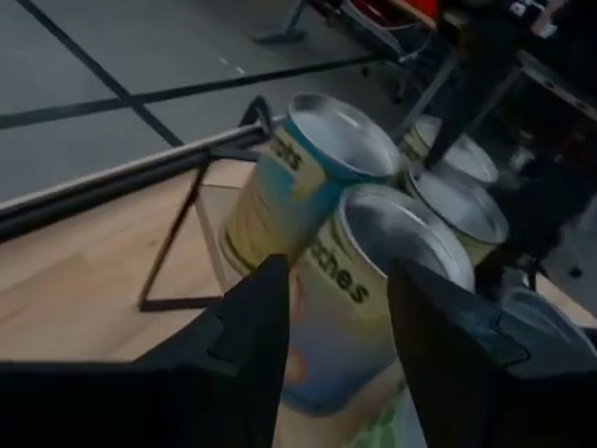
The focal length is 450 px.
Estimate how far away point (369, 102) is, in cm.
324.7
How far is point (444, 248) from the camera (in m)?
0.20
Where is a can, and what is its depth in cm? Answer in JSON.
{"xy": [331, 150], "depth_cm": 22.0}
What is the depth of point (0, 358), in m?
0.31
